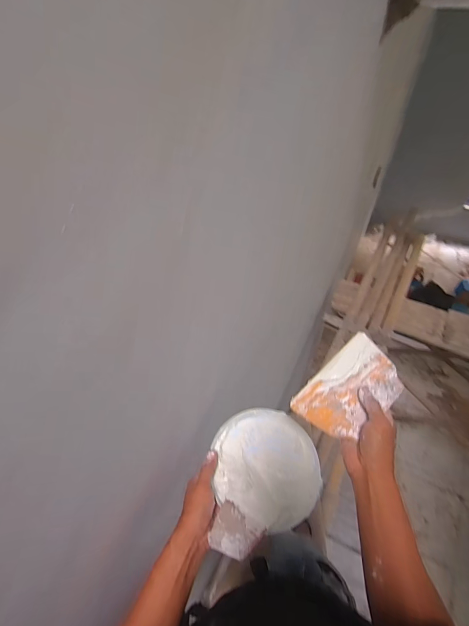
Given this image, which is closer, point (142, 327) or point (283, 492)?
point (142, 327)

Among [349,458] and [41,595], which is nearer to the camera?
[41,595]

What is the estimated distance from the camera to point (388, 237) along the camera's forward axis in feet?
6.95

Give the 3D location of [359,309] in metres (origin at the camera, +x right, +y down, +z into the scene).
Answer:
(0.712, -0.021, 1.799)

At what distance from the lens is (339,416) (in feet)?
1.51

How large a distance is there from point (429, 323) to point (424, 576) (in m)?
1.64

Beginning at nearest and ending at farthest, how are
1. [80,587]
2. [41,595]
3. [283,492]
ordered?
[41,595] → [80,587] → [283,492]

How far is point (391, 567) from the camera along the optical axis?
0.36m

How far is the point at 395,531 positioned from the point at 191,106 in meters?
0.51

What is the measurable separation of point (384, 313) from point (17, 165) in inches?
72.22

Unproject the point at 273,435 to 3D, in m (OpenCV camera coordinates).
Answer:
(0.068, 0.216, 0.556)

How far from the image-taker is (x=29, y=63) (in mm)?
162

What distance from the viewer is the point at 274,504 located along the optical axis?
0.49 m

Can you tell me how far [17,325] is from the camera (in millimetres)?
187

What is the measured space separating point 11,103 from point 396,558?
0.53 m

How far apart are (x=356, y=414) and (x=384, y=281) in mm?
1590

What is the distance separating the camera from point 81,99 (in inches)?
7.59

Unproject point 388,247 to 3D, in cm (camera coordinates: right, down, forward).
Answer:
(96.5, -41.3, 198.8)

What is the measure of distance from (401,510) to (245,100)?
0.51 meters

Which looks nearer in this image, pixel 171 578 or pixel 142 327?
pixel 142 327

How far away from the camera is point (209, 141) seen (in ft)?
1.02

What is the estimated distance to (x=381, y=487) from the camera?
0.40 metres

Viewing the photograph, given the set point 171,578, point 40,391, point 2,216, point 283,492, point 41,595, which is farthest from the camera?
point 283,492
